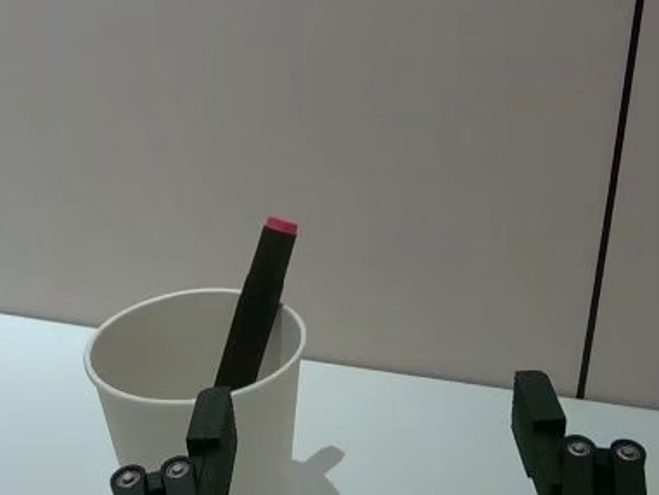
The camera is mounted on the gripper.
<question>How far is the spot at [331, 293] from me, looking through this camera (inches)?</question>
<answer>17.8</answer>
<question>Give the depth of the spot at [436, 26] relative to the camera. (Unit: inches)</question>
<answer>14.4</answer>
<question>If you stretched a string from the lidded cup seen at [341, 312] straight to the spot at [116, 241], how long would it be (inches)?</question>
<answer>not in this picture</answer>
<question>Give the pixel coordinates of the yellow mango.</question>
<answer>not in the image</answer>
